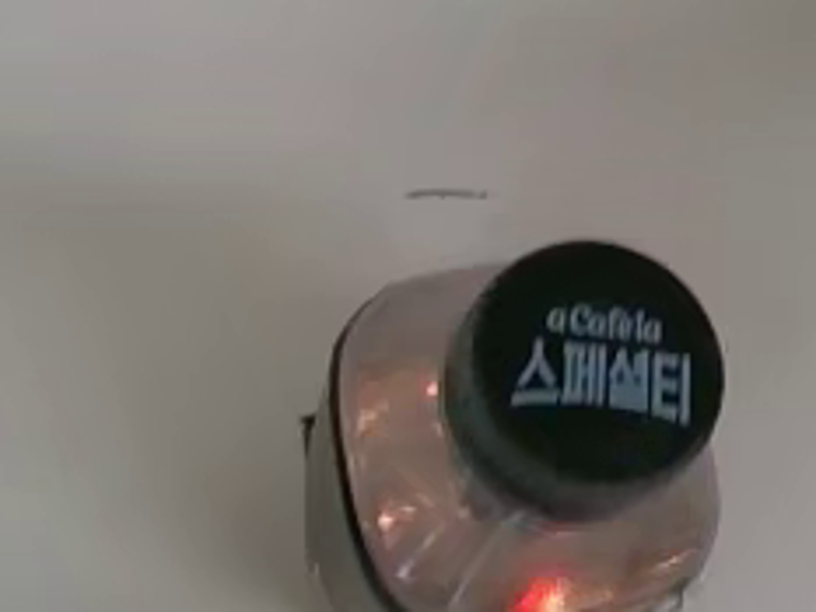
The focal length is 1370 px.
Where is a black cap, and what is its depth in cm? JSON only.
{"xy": [583, 368], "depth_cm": 19.6}
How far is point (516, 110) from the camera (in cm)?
39.9
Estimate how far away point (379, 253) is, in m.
0.372
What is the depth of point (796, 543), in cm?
36.4
